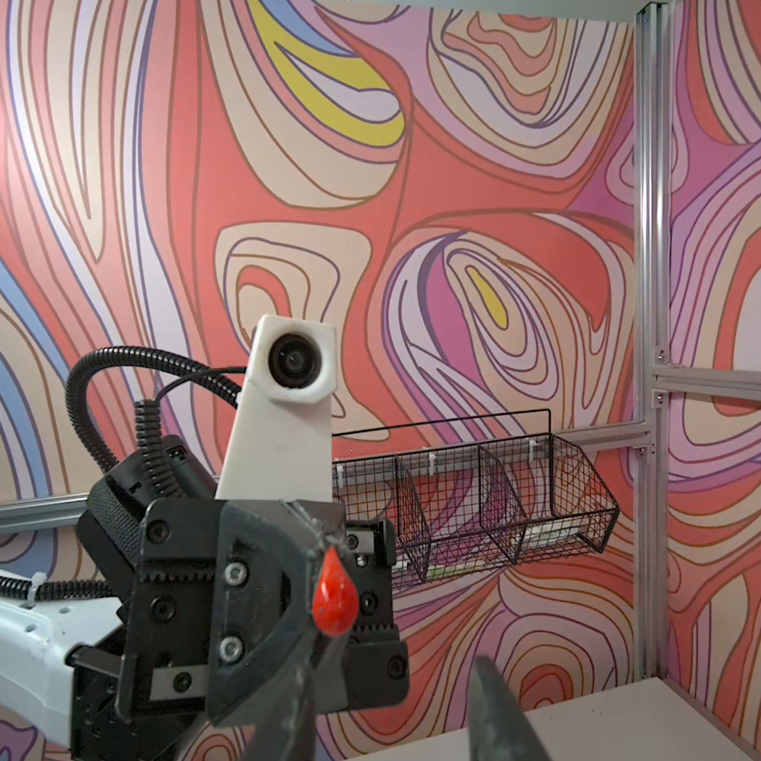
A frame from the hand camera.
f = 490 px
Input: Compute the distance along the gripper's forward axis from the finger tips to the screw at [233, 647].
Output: 4 centimetres
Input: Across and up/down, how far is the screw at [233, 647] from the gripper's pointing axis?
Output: 5 centimetres to the left, 4 centimetres down
